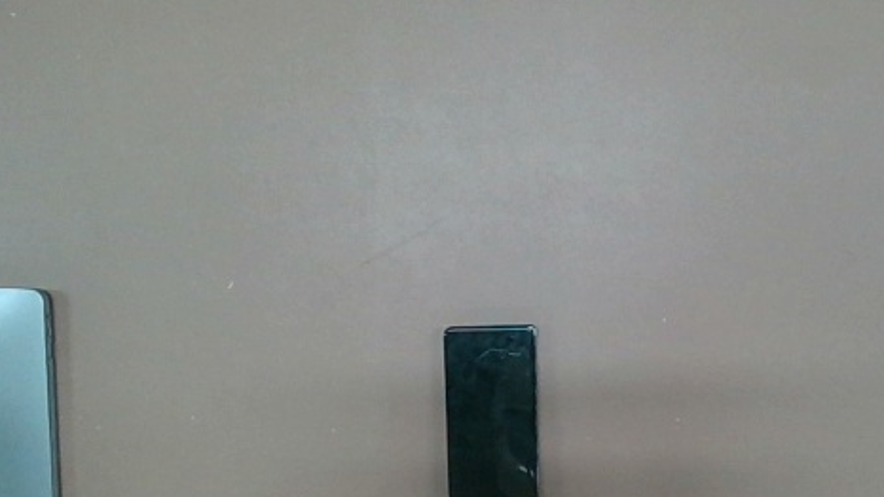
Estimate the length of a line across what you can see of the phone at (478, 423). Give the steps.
Physical size ≈ 6.9 cm
Opposite edges: (447, 424), (535, 423)
Size in pixels = √((535 - 447)² + (424 - 423)²) = 88 px
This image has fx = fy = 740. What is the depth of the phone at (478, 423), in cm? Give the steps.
Depth = focal length · physical size / size in pixels = 740 · 6.9 / 88 = 58.0 cm
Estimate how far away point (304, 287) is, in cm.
57.5
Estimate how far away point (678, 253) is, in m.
0.57
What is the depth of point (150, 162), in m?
0.56
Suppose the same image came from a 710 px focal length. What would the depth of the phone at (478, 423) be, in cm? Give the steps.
Depth = focal length · physical size / size in pixels = 710 · 6.9 / 88 = 55.7 cm
